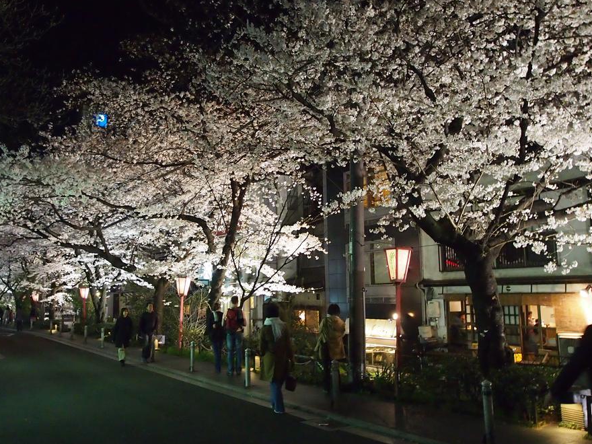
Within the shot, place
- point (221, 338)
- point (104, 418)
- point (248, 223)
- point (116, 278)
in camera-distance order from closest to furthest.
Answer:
point (104, 418) < point (221, 338) < point (248, 223) < point (116, 278)

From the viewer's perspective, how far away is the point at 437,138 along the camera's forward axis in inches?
405

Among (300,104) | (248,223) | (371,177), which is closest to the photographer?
(300,104)

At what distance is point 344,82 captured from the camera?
1035 cm

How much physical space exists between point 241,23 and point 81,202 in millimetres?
9705

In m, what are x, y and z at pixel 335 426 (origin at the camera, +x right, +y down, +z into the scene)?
(0.66, 3.46, 9.28)

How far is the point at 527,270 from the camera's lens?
18.6 meters

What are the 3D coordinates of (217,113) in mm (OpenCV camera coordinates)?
(-2482, -3441, 16882)

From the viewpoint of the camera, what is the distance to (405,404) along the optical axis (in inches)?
417

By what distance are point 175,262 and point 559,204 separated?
13.9m

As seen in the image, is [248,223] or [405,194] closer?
[405,194]

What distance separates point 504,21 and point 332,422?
7988 millimetres

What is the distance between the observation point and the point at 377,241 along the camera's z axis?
24144 mm

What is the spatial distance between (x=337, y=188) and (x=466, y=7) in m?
16.1

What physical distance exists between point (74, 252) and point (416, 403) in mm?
20133

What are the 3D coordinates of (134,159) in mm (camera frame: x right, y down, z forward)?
(-5332, -2063, 17637)

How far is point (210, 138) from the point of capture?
55.1 feet

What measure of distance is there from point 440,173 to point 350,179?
75.9 inches

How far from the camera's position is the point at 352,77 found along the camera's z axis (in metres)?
10.7

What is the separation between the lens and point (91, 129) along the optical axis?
19.7 metres

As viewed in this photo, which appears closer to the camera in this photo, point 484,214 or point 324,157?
point 484,214

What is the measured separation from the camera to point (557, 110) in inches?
382

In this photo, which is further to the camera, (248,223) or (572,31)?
(248,223)
